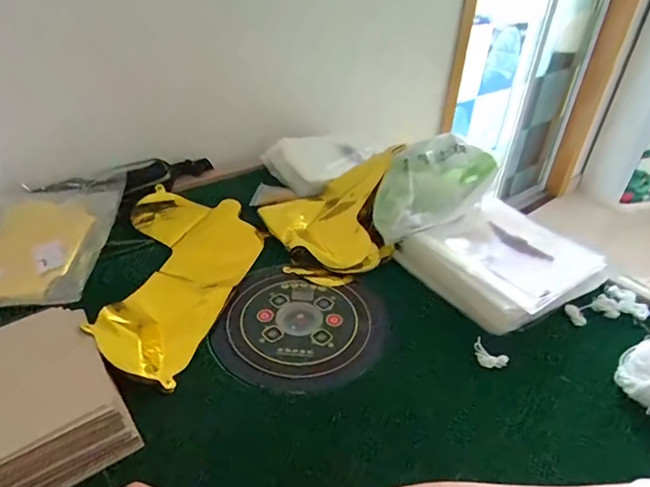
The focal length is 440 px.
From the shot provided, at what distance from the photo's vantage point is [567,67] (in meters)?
2.46

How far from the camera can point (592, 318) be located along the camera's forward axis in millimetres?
617

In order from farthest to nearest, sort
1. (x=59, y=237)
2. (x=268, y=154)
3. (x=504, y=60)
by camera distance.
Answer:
1. (x=504, y=60)
2. (x=268, y=154)
3. (x=59, y=237)

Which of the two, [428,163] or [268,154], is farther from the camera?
[268,154]

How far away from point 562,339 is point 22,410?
30.42 inches

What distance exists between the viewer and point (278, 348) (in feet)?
1.80

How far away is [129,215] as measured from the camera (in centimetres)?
77.1

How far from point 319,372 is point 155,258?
34.2cm

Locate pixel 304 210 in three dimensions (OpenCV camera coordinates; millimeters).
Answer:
(-37, -58, 784)

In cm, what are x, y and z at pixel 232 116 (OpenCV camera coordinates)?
(-21.7, -29.7, 102.7)

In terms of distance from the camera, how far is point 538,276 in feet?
2.10

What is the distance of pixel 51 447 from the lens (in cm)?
37.6

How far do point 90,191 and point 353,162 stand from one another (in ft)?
1.64

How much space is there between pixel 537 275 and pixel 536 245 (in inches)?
3.01

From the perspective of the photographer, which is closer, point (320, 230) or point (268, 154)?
point (320, 230)

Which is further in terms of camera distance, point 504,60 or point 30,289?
point 504,60

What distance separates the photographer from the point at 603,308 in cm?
62.9

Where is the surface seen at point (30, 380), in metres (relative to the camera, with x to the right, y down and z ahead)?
(-0.438, 0.204, 0.652)

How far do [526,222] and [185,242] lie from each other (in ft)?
1.88

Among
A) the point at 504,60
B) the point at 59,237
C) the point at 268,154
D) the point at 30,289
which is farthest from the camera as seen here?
the point at 504,60

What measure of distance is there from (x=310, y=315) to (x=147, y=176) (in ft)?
1.41

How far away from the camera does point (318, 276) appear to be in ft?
2.21

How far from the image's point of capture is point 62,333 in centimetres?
67.5
